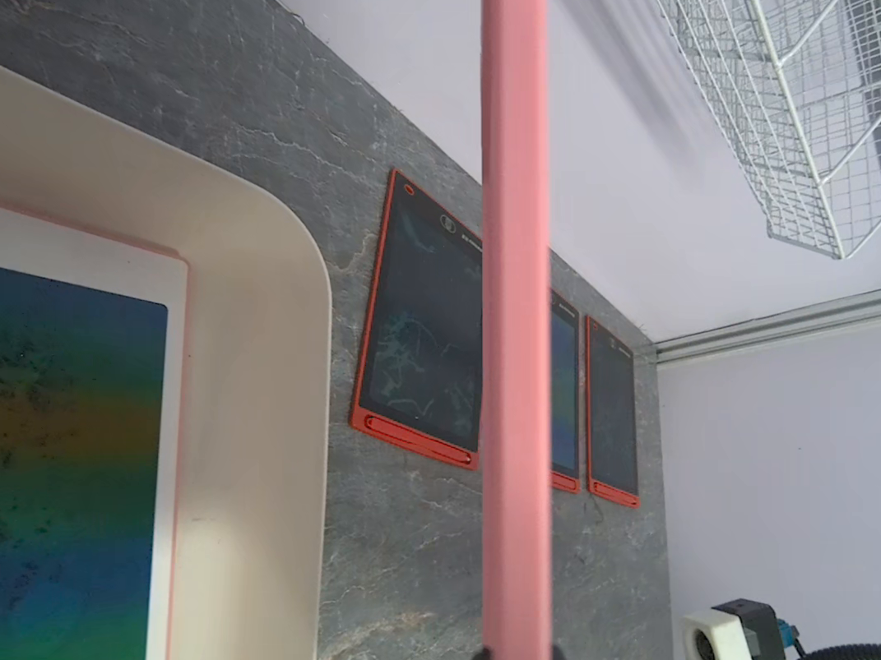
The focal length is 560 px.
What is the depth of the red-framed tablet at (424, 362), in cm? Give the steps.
Physical size: about 22.1 cm
Edges: (412, 450), (447, 211)
Size in the image = sqrt((447 - 412)^2 + (450 - 211)^2) = 242 px
Depth = focal length * physical size / size in the image = 560 * 22.1 / 242 = 51.1 cm
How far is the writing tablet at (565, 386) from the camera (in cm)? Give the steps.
Physical size: about 22.4 cm
Edges: (565, 300), (566, 491)
Size in the image = sqrt((566 - 565)^2 + (491 - 300)^2) = 191 px
Depth = focal length * physical size / size in the image = 560 * 22.4 / 191 = 65.7 cm
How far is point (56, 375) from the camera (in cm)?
26.0
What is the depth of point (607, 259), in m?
0.753
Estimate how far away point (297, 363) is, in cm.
30.6
